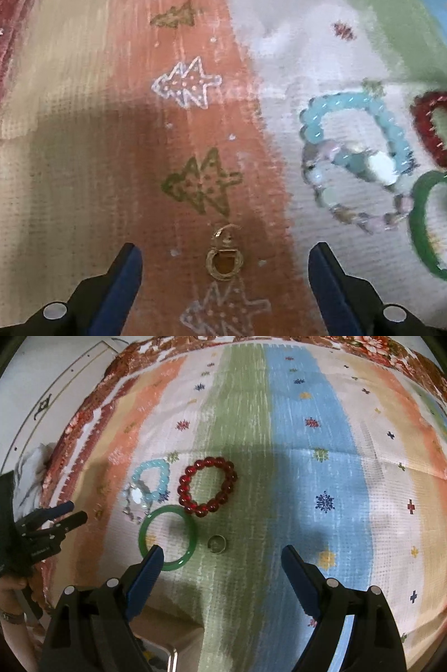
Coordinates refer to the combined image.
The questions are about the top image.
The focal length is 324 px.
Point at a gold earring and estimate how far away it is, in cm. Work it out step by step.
Pixel: (224, 257)
Endpoints: (207, 252), (241, 252)
Span in the image = 241 - 207 = 34 px
Real span ≈ 1.7 cm
Distance = focal length * real span / span in the image = 324 * 1.7 / 34 = 16.2 cm
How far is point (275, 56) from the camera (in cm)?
21.5
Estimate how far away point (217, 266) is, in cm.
15.4
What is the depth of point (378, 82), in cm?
21.5
